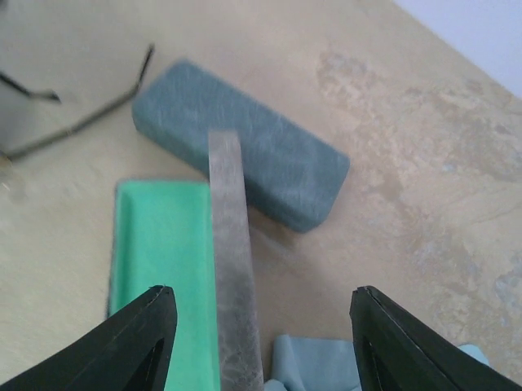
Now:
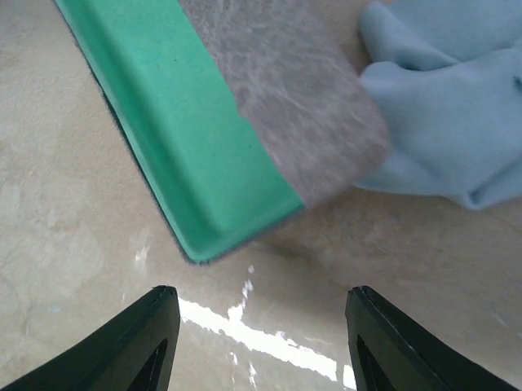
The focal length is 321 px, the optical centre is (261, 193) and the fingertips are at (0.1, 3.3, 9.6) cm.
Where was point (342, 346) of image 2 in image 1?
out of view
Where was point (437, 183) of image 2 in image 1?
out of view
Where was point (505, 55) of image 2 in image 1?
out of view
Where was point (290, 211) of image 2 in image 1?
out of view
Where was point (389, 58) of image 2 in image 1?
[281, 380]
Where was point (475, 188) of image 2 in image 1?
out of view
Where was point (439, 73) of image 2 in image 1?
out of view
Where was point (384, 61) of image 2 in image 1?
[278, 381]
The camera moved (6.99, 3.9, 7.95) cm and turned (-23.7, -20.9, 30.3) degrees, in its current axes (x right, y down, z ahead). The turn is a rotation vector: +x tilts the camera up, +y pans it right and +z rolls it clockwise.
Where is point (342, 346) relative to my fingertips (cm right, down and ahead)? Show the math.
In image 1: out of view, so can't triangulate
Depth ≈ 12.4 cm
Right of the camera = (x - centre x) * depth / focal length = (342 - 261) * 12.4 / 321 = 3.1 cm
Down from the camera = (y - centre y) * depth / focal length = (346 - 193) * 12.4 / 321 = 5.9 cm
Offset = (right, down, depth) - fingertips = (3.1, 5.9, 12.4) - (0.1, 3.3, 9.6) = (3.0, 2.6, 2.8) cm
If I closed now, would that point be between the fingertips? no
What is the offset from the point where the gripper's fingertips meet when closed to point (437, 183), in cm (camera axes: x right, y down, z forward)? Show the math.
In image 1: out of view, so can't triangulate
Depth ≈ 10.6 cm
Right of the camera = (x - centre x) * depth / focal length = (437 - 261) * 10.6 / 321 = 5.8 cm
Down from the camera = (y - centre y) * depth / focal length = (183 - 193) * 10.6 / 321 = -0.3 cm
Offset = (right, down, depth) - fingertips = (5.8, -0.3, 10.6) - (0.1, 3.3, 9.6) = (5.7, -3.6, 1.0) cm
If I closed now, would that point be between the fingertips? no
